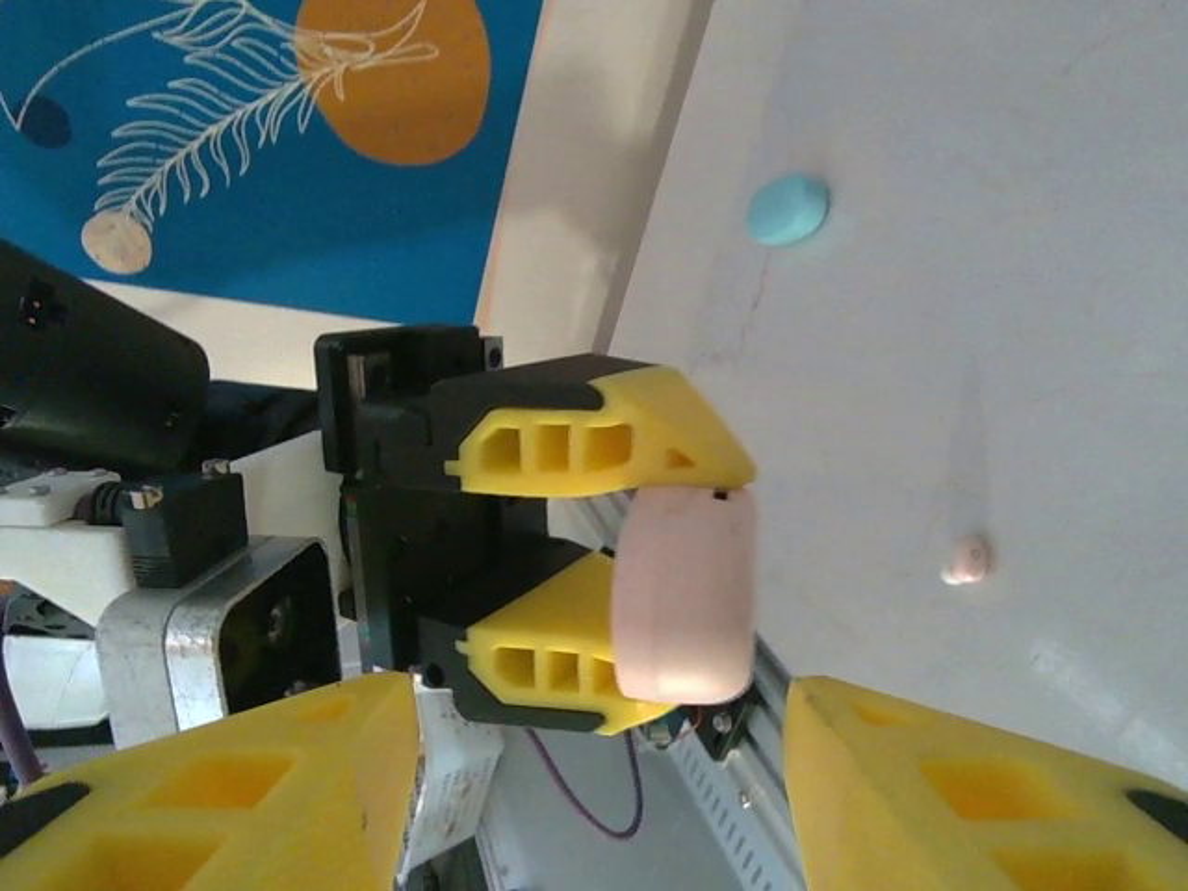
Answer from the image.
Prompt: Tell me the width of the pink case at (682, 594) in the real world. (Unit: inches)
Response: 1.1

